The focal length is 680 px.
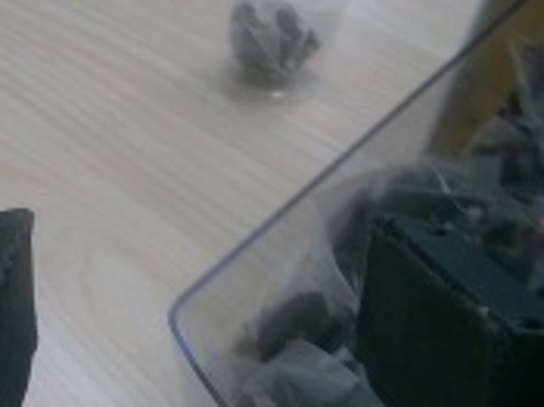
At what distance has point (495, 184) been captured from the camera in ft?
0.612

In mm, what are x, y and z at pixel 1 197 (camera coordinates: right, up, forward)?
(-101, 2, 241)

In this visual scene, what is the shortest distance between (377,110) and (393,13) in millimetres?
99

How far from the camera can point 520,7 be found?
0.200m

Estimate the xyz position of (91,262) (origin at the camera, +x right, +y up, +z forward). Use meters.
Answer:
(-0.062, -0.020, 0.227)

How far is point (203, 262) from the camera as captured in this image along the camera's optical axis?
0.237m

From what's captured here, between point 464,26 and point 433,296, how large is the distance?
341mm

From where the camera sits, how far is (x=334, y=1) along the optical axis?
0.960 ft

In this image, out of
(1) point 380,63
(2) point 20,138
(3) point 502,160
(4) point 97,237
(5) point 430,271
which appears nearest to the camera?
(5) point 430,271

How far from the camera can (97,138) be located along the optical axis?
276 millimetres

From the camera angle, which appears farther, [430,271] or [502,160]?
[502,160]

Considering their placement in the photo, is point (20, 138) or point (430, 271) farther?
point (20, 138)

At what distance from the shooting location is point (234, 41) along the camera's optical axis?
306 millimetres

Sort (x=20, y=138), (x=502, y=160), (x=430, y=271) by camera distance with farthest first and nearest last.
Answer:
(x=20, y=138) > (x=502, y=160) > (x=430, y=271)

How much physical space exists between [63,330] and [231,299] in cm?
7.4

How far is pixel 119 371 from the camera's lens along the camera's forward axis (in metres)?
0.198

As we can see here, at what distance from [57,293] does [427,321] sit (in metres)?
0.155

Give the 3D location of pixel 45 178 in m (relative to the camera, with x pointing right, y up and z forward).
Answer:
(-0.088, 0.010, 0.252)

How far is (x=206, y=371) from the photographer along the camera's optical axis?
156 mm

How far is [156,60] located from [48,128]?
7.4 centimetres

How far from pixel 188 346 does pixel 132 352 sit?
0.066m

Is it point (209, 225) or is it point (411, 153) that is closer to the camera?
point (411, 153)

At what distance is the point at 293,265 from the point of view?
17.5cm
